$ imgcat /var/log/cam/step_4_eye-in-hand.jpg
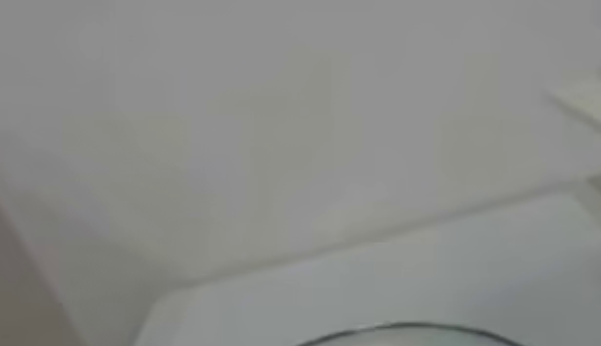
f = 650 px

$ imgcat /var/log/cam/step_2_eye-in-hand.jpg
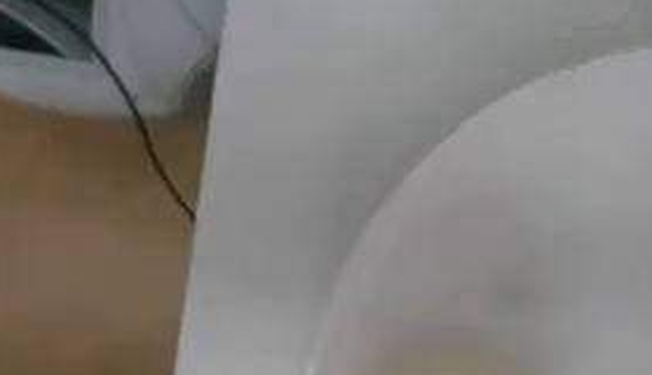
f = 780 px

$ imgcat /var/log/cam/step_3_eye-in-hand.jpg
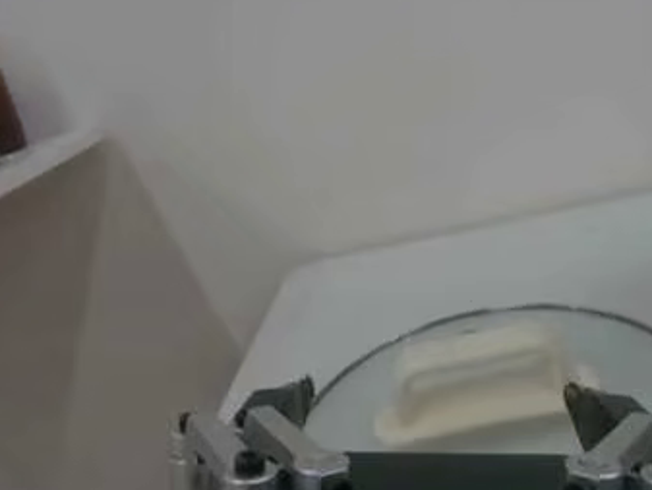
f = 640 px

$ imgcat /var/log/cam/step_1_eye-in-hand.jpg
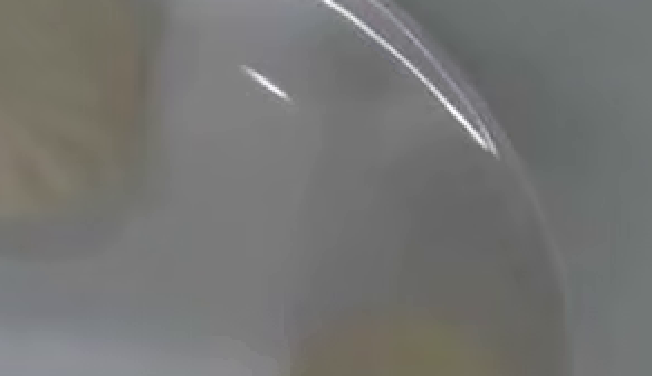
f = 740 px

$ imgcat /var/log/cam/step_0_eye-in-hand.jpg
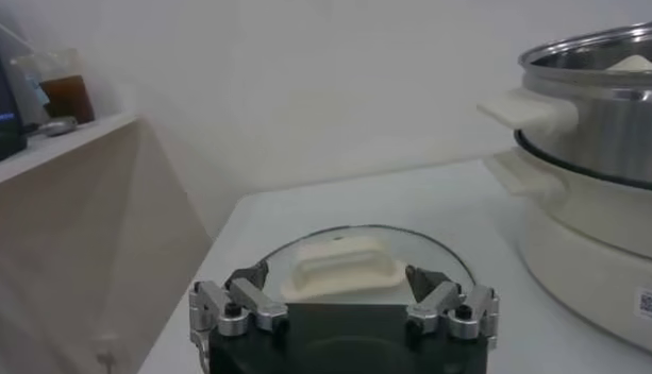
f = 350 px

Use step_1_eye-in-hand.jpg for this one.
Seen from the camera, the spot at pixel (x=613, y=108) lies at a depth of 266 mm.
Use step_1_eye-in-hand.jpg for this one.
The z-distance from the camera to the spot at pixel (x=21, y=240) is 221 mm.
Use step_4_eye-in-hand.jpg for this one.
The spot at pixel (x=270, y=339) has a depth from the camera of 555 mm.
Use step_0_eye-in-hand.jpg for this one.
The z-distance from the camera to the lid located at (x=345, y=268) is 362 mm.
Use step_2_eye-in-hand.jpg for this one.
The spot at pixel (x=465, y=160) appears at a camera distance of 300 mm.
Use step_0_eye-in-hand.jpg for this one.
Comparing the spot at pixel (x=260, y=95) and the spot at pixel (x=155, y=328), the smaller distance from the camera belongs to the spot at pixel (x=260, y=95).
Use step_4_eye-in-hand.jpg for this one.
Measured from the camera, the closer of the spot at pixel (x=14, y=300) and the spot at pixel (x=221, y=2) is the spot at pixel (x=221, y=2).
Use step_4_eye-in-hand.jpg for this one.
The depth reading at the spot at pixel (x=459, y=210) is 684 mm.
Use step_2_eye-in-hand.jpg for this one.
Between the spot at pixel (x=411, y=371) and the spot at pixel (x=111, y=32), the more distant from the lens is the spot at pixel (x=111, y=32).
